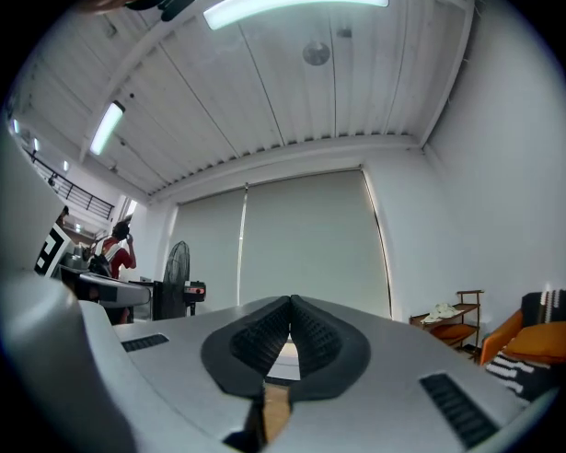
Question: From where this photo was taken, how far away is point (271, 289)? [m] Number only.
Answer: 1.7

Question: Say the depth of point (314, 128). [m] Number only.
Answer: 1.8

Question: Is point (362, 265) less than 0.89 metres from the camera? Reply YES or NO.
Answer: NO

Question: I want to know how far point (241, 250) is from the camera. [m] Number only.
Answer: 2.0

